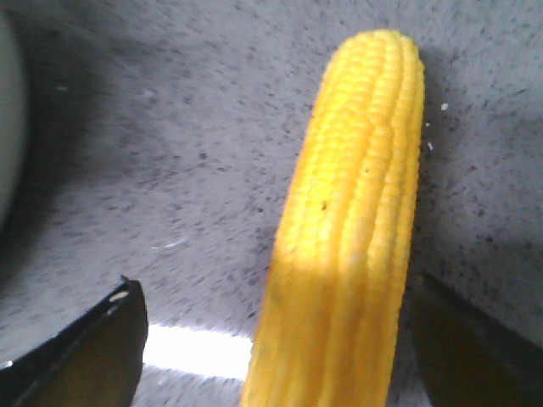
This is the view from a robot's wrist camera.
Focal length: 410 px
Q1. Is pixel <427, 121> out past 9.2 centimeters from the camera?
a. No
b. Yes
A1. b

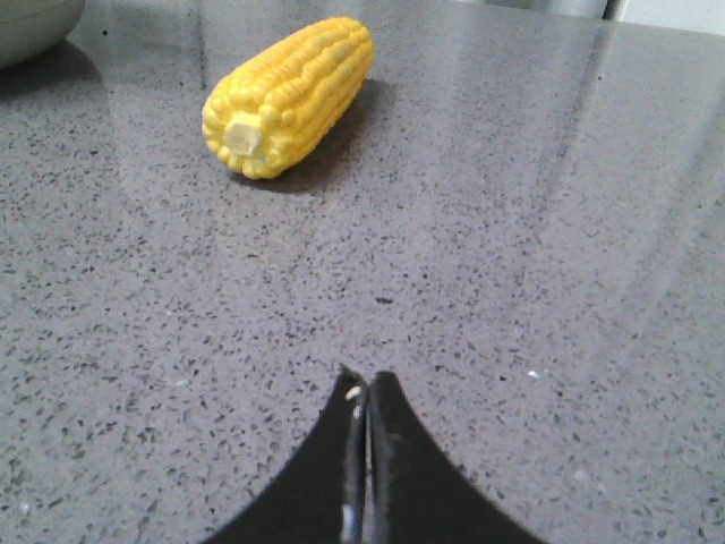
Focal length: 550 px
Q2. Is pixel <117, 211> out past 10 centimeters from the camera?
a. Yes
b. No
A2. a

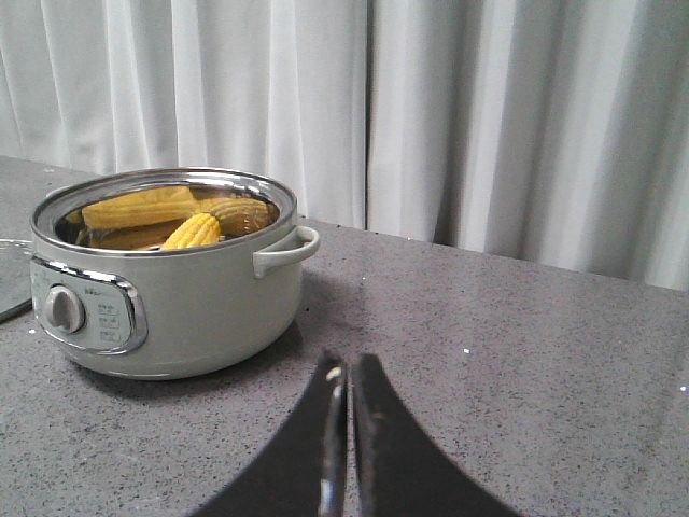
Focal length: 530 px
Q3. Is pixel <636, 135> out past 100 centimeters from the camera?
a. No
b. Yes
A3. a

